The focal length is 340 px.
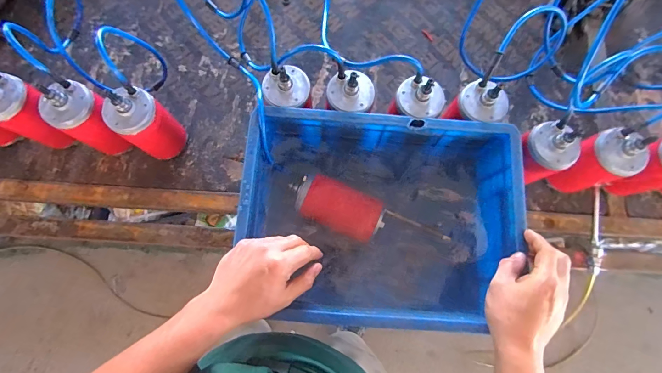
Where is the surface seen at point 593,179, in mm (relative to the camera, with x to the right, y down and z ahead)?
(457, -12, 587)

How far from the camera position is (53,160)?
0.613 meters

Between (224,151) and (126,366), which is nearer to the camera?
(126,366)

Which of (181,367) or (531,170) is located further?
(531,170)

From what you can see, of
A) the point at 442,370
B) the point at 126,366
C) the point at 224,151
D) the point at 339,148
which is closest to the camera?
the point at 126,366

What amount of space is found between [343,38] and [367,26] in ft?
0.184

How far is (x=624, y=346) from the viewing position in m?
1.274

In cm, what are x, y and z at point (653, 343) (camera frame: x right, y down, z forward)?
(122.3, 59.5, 127.7)

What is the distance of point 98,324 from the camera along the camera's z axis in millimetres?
1266

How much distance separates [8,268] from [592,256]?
1842 mm

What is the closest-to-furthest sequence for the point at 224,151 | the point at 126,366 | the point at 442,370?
the point at 126,366, the point at 224,151, the point at 442,370

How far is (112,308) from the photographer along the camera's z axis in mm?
1290

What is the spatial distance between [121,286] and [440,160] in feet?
4.337

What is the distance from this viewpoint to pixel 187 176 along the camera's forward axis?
617 millimetres

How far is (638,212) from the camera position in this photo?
0.619 meters

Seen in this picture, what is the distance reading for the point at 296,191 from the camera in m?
0.552

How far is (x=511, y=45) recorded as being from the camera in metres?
0.684

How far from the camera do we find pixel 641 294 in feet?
4.275

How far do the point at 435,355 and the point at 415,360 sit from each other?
0.078 m

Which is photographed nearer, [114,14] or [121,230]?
[121,230]

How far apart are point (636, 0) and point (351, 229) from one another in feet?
2.515

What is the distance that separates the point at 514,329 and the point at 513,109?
0.447 metres

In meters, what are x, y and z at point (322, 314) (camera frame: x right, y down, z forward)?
(-0.011, 0.164, 0.432)
